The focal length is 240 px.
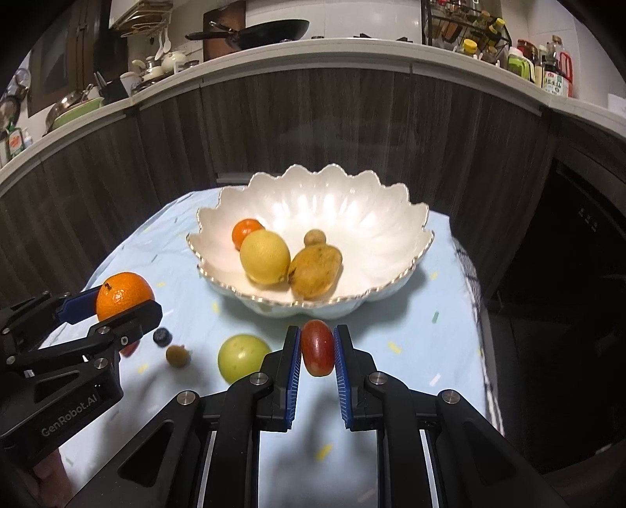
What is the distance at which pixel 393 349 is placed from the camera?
207 millimetres

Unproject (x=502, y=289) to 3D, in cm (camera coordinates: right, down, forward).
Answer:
(59.2, 6.4, 59.9)

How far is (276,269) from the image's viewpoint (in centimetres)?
24.0

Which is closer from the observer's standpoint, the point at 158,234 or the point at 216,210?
the point at 216,210

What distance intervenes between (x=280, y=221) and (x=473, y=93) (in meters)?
0.532

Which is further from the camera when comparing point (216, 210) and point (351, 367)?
point (216, 210)

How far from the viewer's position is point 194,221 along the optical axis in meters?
0.387

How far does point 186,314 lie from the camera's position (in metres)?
0.245

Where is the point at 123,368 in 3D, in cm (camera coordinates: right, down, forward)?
(-20.9, 10.8, 18.3)

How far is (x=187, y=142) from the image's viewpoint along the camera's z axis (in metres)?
0.660

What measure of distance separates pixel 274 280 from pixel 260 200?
0.564ft

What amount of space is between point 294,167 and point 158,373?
0.352 meters

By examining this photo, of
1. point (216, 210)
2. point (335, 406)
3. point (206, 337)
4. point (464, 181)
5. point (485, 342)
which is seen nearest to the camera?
point (335, 406)

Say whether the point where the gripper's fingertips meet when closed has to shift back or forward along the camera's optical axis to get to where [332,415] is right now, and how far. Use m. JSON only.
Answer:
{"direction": "forward", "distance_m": 0.037}

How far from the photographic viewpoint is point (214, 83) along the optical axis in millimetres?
498

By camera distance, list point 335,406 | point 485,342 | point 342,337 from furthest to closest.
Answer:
point 485,342 → point 335,406 → point 342,337

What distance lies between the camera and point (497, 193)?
0.490m

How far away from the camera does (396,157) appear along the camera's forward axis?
540 millimetres

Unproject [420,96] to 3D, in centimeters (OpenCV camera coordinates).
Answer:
(24.0, -39.8, 41.2)

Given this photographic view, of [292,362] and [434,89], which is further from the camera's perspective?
[434,89]

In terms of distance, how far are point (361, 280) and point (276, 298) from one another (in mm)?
96

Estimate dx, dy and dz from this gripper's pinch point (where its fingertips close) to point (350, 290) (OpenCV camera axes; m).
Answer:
(0.035, -0.014, 0.126)

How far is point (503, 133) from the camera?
38.3 centimetres

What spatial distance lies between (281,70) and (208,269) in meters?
0.555

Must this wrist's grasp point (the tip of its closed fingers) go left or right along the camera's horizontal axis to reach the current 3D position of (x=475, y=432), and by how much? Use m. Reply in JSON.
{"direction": "right", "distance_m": 0.042}

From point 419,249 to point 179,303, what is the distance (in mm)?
276

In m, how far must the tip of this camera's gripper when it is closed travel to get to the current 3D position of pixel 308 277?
0.104
